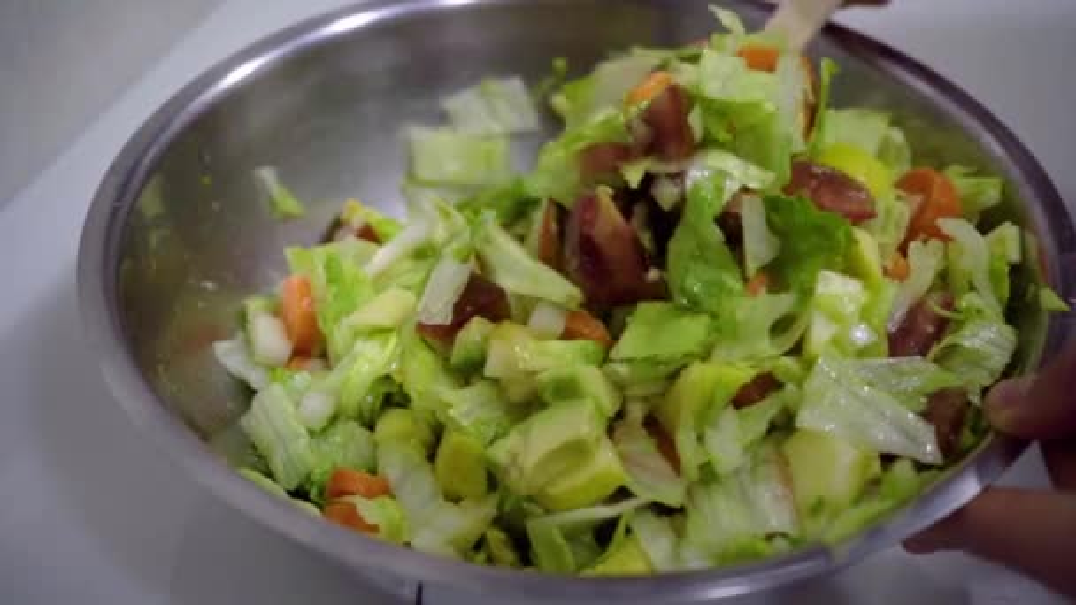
Q: How far does the shredded lettuce at (864,413) lie from the point of view of this shot? No need to be exact.
A: 458 millimetres.
Q: How far does the green salad at (639,322) lie from the point of view of this shot? No need to be exact.
A: 479 millimetres.
Q: Could you estimate how far the carrot slice at (299,315) is from the camera? No need to be exact.
A: 526 millimetres.
Q: Length of the straight line joining the carrot slice at (299,315) and the avocado slice at (547,446)? No need to be exact.
A: 117 millimetres.
Q: Work out how far pixel (737,98) is from the camera's viewpoint. No need to be exact.
A: 489 millimetres.
